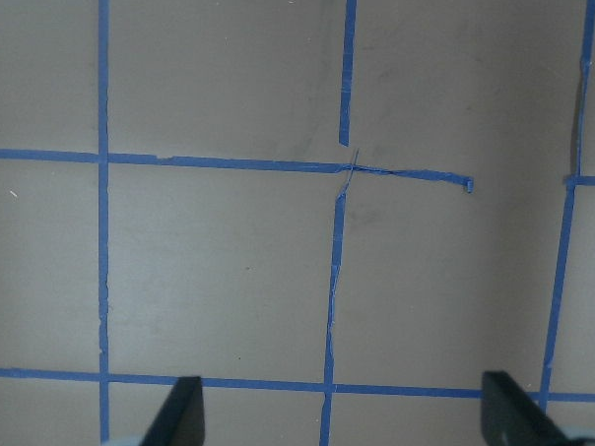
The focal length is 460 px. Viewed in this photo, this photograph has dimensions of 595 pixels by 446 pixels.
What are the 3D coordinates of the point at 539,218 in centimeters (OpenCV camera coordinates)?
(25.1, -0.5, 47.0)

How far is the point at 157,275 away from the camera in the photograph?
486 millimetres

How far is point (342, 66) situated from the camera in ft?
1.482

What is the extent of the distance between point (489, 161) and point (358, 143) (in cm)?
13.5

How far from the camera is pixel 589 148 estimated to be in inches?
18.08

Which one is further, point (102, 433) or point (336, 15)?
point (102, 433)

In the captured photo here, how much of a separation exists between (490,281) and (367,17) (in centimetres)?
29.8

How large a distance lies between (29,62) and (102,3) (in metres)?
0.095

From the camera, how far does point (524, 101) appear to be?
1.489ft

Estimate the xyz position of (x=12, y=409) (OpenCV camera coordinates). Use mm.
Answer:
(-317, 207, 511)

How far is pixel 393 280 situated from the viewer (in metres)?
0.483

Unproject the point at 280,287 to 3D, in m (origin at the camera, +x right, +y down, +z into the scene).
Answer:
(-0.018, 0.069, 0.486)

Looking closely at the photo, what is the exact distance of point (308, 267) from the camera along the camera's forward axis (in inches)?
18.99

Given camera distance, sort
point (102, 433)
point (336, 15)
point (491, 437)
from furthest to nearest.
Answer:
point (102, 433) > point (336, 15) > point (491, 437)

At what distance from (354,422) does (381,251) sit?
0.196 m

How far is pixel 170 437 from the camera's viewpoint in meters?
0.112

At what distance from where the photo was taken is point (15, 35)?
0.453m

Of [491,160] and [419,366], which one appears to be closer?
[491,160]

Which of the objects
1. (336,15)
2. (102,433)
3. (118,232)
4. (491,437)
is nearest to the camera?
(491,437)

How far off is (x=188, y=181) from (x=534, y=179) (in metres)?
0.355

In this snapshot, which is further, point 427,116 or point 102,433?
point 102,433

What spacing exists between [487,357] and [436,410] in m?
0.080

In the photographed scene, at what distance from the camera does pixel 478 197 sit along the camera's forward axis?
1.537 ft
